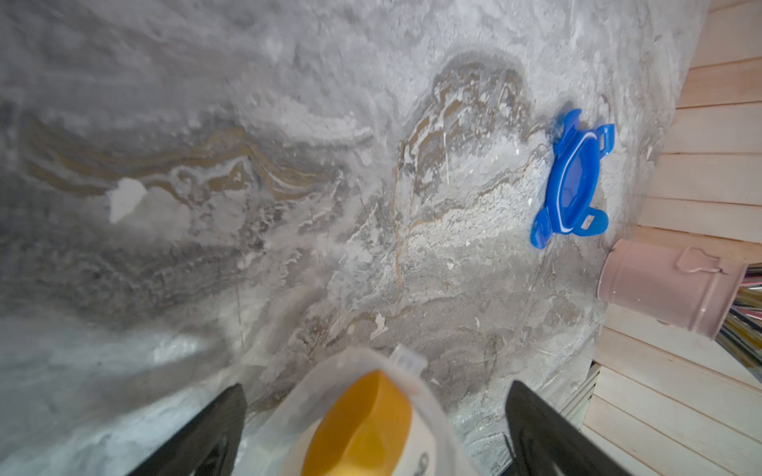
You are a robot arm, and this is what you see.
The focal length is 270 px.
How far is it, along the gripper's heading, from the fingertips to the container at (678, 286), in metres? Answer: 0.195 metres
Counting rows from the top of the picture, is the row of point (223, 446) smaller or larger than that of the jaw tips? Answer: Larger
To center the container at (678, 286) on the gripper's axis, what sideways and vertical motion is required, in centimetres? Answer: Right by 35.8 centimetres / down by 9.4 centimetres
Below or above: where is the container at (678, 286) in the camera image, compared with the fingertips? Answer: Above
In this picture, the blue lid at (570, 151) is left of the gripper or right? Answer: Right
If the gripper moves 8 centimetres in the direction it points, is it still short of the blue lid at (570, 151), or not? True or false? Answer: True
